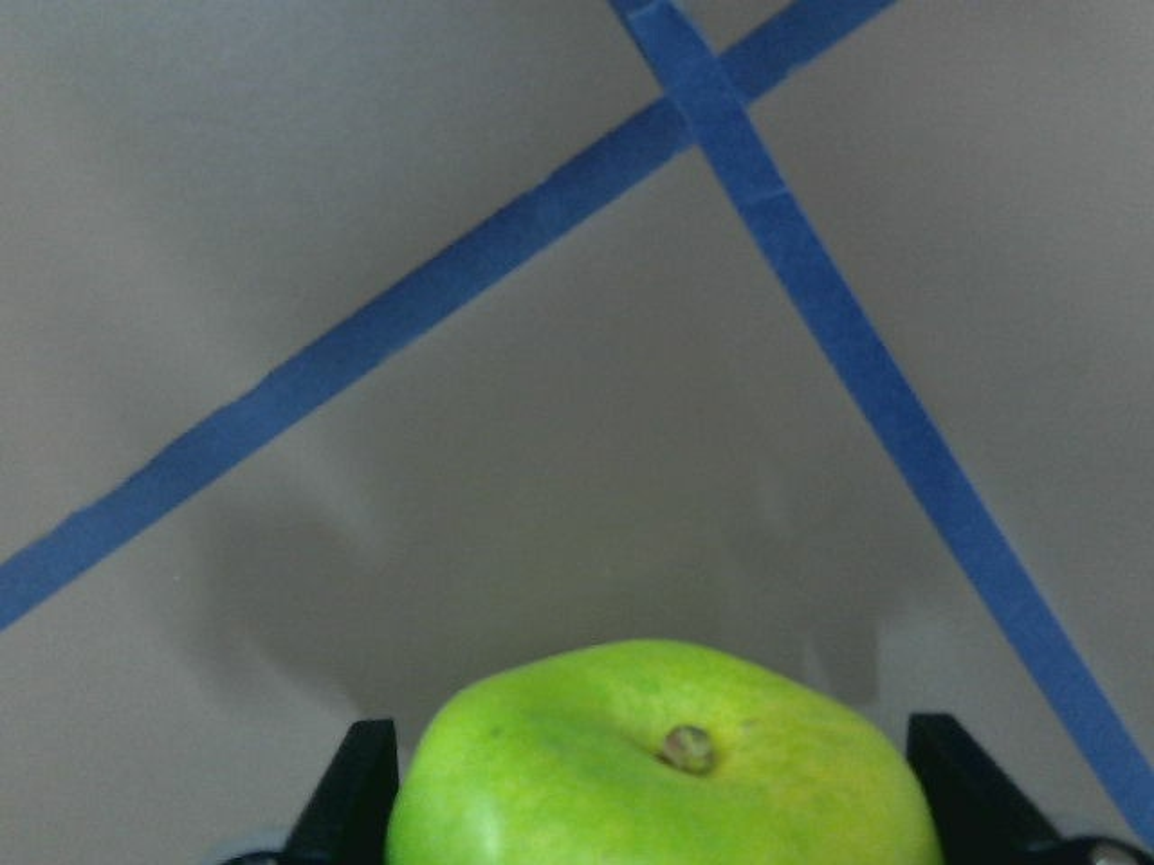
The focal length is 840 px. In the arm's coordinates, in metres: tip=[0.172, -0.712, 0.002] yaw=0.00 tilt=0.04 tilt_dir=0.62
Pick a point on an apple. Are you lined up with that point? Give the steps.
Apple: pixel (635, 752)
Going straight down, the gripper lands at: (646, 734)
Gap right in the picture ≈ -0.005 m
Gap up in the picture ≈ 0.014 m, ignoring height (the point only appears below the landing spot because of the viewpoint)
Picture right, in the arm's axes = (cos(yaw), sin(yaw)) = (cos(0.00), sin(0.00)) = (1.000, 0.000)
Picture up, in the arm's axes = (-sin(yaw), cos(yaw)) = (0.000, 1.000)
Move = gap right × picture right + gap up × picture up = -0.005 × (1.000, 0.000) + 0.014 × (0.000, 1.000) = (-0.005, 0.014) m
New position = tip + move = (0.172, -0.712) + (-0.005, 0.014) = (0.167, -0.698) m
Length of the move = √((-0.005)² + 0.014²) = 0.015 m
Lined up (within 0.02 m)? 0.015 < 0.02, so yes
